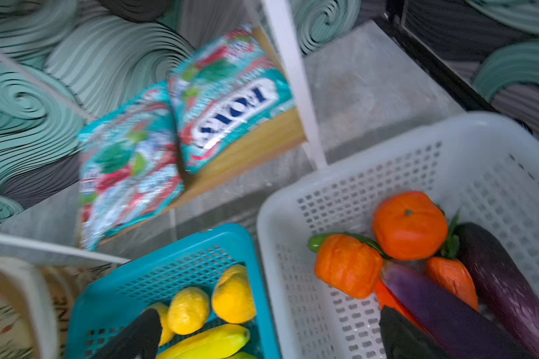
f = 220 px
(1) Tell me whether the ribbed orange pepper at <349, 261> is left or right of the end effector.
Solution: Right.
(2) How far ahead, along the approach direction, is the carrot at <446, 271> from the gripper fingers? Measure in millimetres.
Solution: Roughly 107 millimetres.
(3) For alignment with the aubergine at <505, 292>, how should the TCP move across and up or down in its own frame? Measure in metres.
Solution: Right: 0.225 metres, down: 0.083 metres.
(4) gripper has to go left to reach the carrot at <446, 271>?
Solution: No.
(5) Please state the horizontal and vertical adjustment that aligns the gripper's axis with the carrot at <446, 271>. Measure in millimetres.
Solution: Right: 186 millimetres, down: 82 millimetres.
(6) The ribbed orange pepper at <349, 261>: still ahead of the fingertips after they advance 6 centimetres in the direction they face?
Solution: Yes.
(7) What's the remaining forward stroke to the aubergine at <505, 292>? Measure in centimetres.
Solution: Roughly 8.2 centimetres.
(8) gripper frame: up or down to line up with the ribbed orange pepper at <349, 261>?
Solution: Down.
